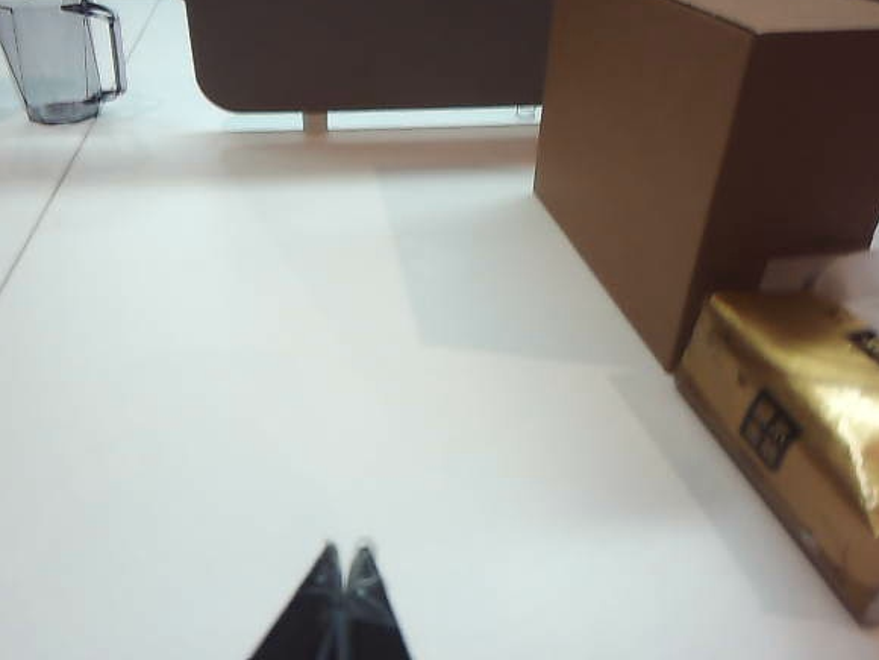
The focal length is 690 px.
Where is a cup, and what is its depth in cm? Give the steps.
Location: (58, 53)
Endpoints: (8, 68), (121, 31)
Span in the image = √((121 − 8)² + (68 − 31)²) = 119 px
Actual span ≈ 10.4 cm
Distance = focal length × actual span ÷ span in the image = 690 × 10.4 ÷ 119 = 60.3 cm
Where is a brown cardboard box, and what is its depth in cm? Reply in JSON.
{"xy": [703, 131], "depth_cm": 30.9}
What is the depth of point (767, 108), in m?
0.286
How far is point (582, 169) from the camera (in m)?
0.451
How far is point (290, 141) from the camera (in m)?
0.630
